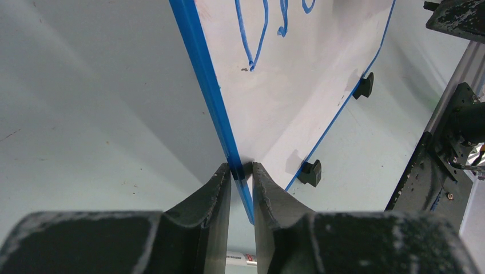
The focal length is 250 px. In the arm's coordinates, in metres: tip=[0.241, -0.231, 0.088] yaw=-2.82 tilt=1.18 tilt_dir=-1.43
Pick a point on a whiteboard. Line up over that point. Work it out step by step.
Whiteboard: at (291, 52)
Spot straight below the gripper: (241, 168)
Error right in the image ≈ 0.014 m
Error up in the image ≈ 0.060 m
Image right, in the arm's axes = (cos(yaw), sin(yaw)) = (cos(-2.82), sin(-2.82)) = (-0.949, -0.316)
Image up, in the arm's axes = (-sin(yaw), cos(yaw)) = (0.316, -0.949)
Move = error right · image right + error up · image up = 0.014 · (-0.949, -0.316) + 0.060 · (0.316, -0.949) = (0.006, -0.061) m
Goal = tip + move = (0.241, -0.231) + (0.006, -0.061) = (0.247, -0.292) m
Length of the move = √(0.006² + (-0.061)²) = 0.061 m
Lined up already (within 0.02 m)? 0.061 ≥ 0.02, so no
